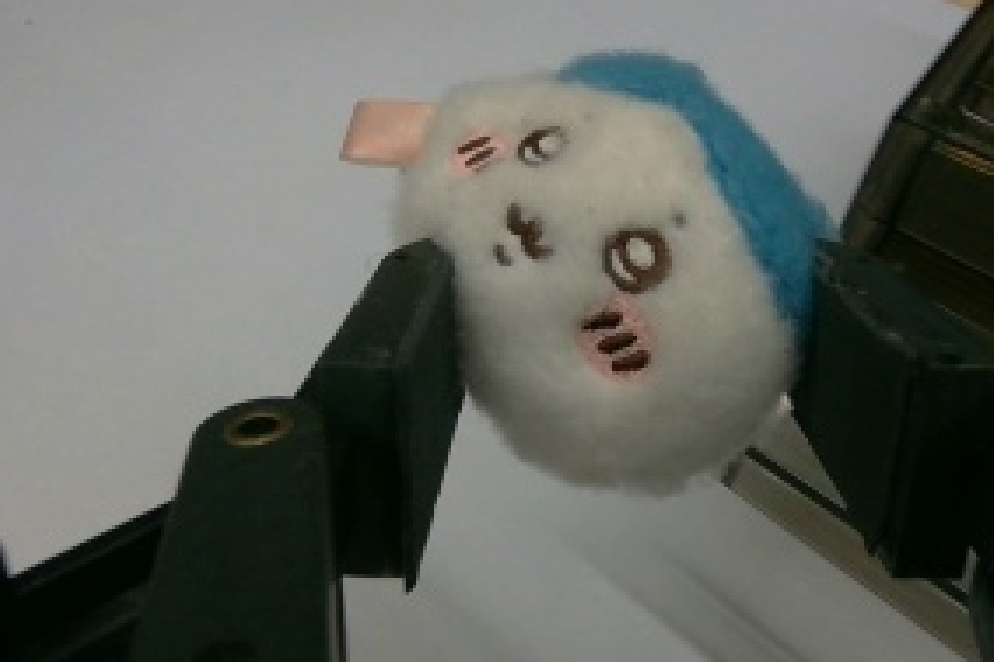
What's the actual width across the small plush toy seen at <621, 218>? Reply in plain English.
The real-world width of the small plush toy seen at <621, 218> is close to 0.038 m.
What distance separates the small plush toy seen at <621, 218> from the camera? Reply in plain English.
The z-distance from the camera to the small plush toy seen at <621, 218> is 0.074 m.
